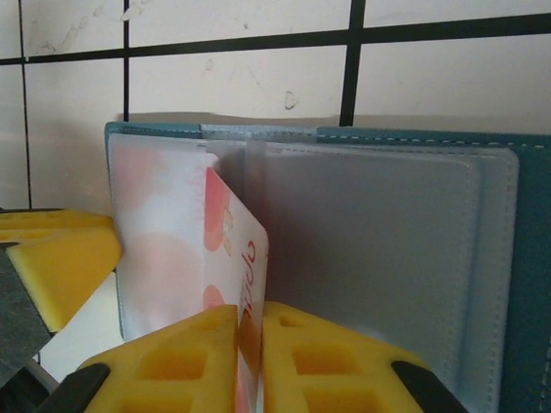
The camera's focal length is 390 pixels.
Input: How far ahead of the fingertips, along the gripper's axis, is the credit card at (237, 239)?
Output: ~0.013 m
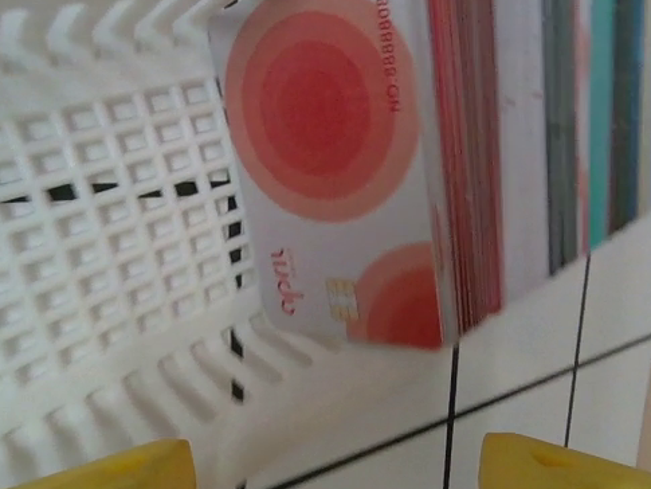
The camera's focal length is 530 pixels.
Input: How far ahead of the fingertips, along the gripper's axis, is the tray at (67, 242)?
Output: ~0.041 m
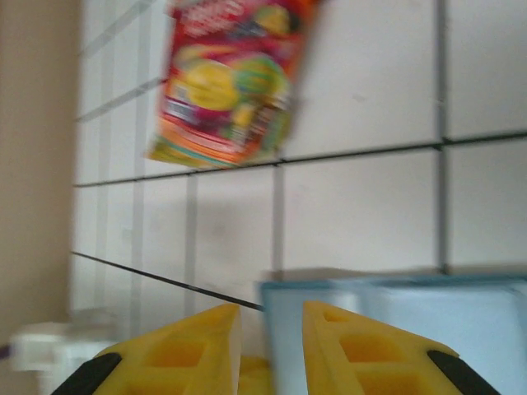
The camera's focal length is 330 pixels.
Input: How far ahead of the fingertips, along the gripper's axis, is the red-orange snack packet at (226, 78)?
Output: ~0.137 m
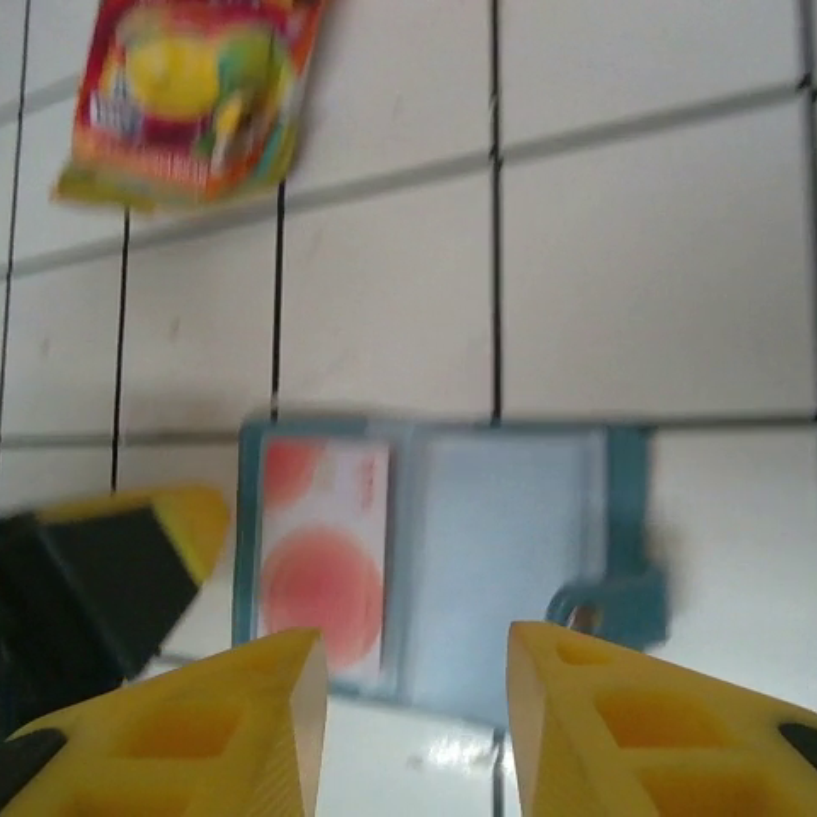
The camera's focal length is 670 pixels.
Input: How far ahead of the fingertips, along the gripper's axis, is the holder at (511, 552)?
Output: ~0.115 m
